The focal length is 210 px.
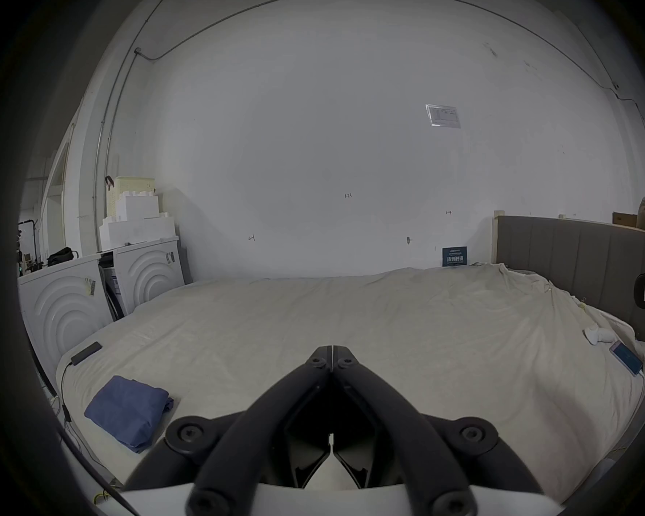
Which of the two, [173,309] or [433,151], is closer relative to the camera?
[173,309]

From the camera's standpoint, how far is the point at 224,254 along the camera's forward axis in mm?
1357

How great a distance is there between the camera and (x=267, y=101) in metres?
1.104

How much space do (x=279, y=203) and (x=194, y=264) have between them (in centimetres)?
85.7

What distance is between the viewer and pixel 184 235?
139.5 cm

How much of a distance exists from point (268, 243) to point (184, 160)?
3.329 feet

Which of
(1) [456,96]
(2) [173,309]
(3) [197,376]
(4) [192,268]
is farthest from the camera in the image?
(4) [192,268]

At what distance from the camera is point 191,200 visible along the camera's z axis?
4.367ft

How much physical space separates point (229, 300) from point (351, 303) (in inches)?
22.05

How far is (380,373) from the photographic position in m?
0.384

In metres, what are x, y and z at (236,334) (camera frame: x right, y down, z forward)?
(-0.273, 0.239, 0.585)

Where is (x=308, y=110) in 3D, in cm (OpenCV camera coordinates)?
(-10.0, -93.3, 108.3)

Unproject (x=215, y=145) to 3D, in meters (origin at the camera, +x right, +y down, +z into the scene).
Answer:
(-0.780, -0.808, 1.221)

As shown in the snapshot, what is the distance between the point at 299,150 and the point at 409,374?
1.241 m

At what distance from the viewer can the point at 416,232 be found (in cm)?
113.1

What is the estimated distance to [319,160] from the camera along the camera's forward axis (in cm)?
114.3

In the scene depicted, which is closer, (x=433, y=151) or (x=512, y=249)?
(x=512, y=249)

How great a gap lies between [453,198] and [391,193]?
39.5 cm

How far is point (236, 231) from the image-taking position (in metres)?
1.309

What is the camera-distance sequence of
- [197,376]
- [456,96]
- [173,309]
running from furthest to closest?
[456,96]
[173,309]
[197,376]

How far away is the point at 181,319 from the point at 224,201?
87.9cm

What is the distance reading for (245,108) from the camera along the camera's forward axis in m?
1.134
